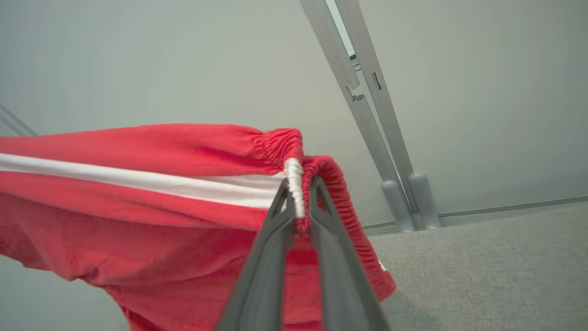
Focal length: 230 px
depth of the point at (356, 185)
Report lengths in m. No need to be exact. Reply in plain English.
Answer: The depth of the point at (356, 185) is 0.61 m.
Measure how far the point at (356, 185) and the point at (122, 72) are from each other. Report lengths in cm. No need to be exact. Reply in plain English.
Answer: The straight-line distance between the point at (356, 185) and the point at (122, 72) is 65 cm.
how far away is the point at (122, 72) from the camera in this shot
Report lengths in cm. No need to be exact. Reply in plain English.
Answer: The z-distance from the camera to the point at (122, 72) is 54 cm.
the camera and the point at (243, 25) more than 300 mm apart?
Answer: Yes
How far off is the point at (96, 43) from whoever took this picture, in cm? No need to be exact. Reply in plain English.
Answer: Along the camera's viewing axis, the point at (96, 43) is 50 cm out.
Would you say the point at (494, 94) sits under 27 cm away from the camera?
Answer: No
